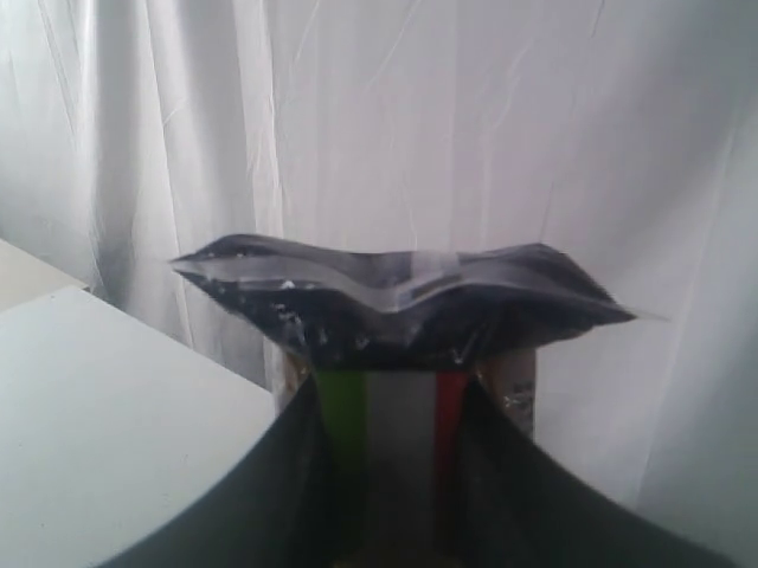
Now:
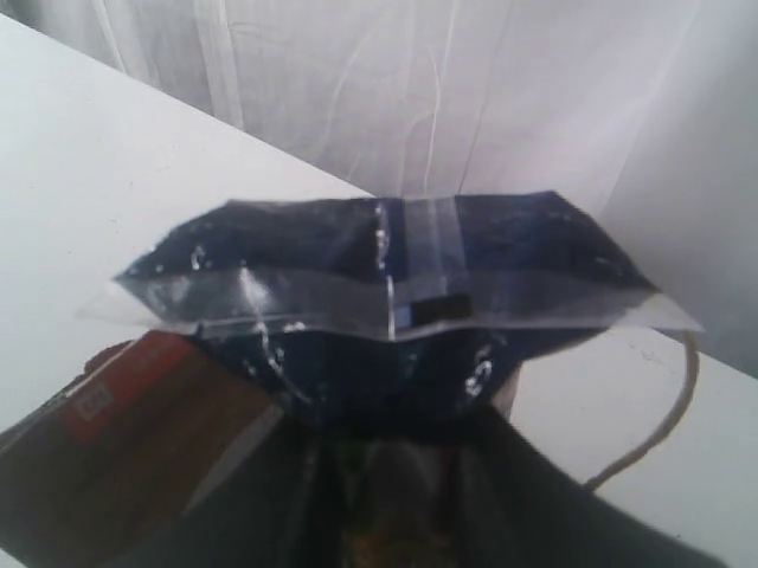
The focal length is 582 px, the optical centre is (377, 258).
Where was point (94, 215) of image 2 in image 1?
[143, 493]
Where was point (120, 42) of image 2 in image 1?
[192, 325]
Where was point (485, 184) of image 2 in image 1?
hidden
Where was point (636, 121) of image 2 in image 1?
[645, 423]
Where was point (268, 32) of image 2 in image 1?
hidden
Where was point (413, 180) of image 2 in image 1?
hidden
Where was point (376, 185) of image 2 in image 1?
hidden
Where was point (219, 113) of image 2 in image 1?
[268, 388]
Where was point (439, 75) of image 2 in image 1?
hidden
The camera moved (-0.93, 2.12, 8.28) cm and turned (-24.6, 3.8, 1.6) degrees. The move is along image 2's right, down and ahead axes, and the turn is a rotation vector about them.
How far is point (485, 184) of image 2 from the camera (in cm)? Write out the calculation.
Same point in image 1: hidden, so can't triangulate
Estimated depth ~ 72.0 cm
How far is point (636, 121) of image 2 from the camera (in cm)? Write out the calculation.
Same point in image 1: (645, 423)
Lens distortion: small
With the camera's turn undone = (645, 423) rotated by (24.6, -3.8, -1.6) degrees = (594, 161)
Shift in x = 594 - 636 = -42 px
Pixels from centre = 594 - 377 = 217 px
Depth = (focal length * move right - pixels from centre * move ahead) / shift = (582 * (-0.93) - 217 * 8.28) / (-42) = (-541.26 - 1796.76) / (-42) = -2338.02 / (-42) = 55.7 cm
